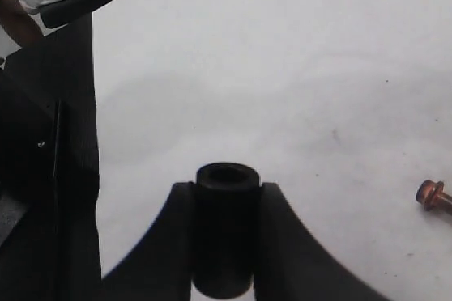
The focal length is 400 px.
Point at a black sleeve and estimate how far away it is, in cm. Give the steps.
Pixel: (224, 228)
Opposite edges: (224, 299), (228, 163)
Size in pixels = sqrt((228 - 224)**2 + (299 - 163)**2) = 136 px
Physical size ~ 3.7 cm
Depth = focal length * physical size / size in pixels = 400 * 3.7 / 136 = 10.9 cm
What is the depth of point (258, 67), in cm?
39.0
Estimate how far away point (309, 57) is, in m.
0.372
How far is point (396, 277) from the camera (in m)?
0.226
